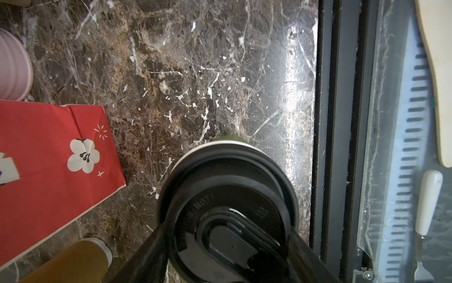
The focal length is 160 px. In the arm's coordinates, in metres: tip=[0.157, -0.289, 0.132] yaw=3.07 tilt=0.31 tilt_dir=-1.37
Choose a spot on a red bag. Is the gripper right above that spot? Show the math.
Red bag: at (62, 172)
Going straight down, the gripper lands at: (224, 231)
Gap right in the picture ~ -0.155 m
Gap up in the picture ~ 0.016 m
Picture right, in the arm's axes = (cos(yaw), sin(yaw)) = (cos(3.07), sin(3.07)) = (-0.997, 0.072)
Picture up, in the arm's axes = (-sin(yaw), cos(yaw)) = (-0.072, -0.997)
Move = gap right * picture right + gap up * picture up = -0.155 * (-0.997, 0.072) + 0.016 * (-0.072, -0.997) = (0.153, -0.027) m
New position = tip + move = (0.157, -0.289) + (0.153, -0.027) = (0.310, -0.316) m
Length of the move = sqrt(0.153**2 + (-0.027)**2) = 0.155 m
Lined up (within 0.02 m)? 0.155 >= 0.02, so no
